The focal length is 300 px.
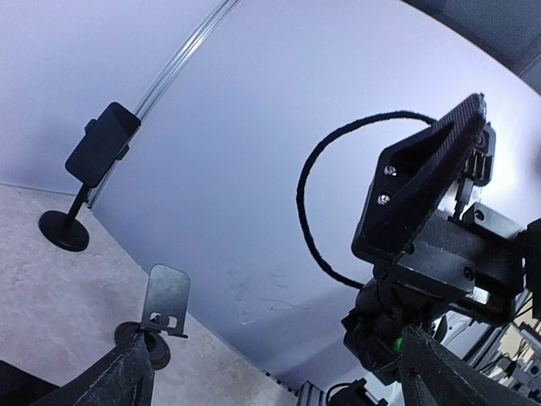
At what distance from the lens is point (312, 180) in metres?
0.629

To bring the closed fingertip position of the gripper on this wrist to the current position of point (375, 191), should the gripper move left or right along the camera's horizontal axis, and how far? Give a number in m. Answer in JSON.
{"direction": "right", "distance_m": 0.048}

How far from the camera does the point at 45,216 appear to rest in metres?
0.465

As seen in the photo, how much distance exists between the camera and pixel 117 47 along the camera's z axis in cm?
53.5

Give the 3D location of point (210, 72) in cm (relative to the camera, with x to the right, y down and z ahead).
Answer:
(-15.5, -33.7, 70.9)

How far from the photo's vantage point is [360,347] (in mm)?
227

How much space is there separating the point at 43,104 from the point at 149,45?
28.8 cm

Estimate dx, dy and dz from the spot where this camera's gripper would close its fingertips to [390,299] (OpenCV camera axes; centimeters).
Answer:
(8.3, 1.6, 9.7)

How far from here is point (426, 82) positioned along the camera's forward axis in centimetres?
59.5

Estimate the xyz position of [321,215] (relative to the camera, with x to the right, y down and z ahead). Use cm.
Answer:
(10.5, 2.5, 62.1)

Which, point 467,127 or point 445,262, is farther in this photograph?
point 445,262

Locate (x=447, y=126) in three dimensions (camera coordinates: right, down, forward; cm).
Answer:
(7.4, -3.2, 10.7)

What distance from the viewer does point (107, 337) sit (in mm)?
354

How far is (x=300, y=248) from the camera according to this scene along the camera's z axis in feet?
2.050

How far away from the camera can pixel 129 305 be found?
18.10 inches

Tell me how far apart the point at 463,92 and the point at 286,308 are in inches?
25.49

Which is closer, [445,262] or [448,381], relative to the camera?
[448,381]

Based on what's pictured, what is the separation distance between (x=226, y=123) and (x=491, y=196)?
63.8 cm

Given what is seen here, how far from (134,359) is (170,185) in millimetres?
655

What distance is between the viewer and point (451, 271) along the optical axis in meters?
0.129

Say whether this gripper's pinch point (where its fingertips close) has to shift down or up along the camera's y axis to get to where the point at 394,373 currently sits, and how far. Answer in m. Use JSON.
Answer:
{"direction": "down", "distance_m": 0.099}

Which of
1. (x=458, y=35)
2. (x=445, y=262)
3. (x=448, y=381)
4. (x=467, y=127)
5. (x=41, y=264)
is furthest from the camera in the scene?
(x=458, y=35)

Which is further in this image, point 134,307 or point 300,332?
point 300,332

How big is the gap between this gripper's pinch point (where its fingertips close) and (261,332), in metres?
0.578

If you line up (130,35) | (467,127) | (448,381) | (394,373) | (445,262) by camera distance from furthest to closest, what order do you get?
1. (130,35)
2. (394,373)
3. (445,262)
4. (467,127)
5. (448,381)

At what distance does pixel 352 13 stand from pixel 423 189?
2.432ft

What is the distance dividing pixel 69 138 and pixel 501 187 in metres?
0.998
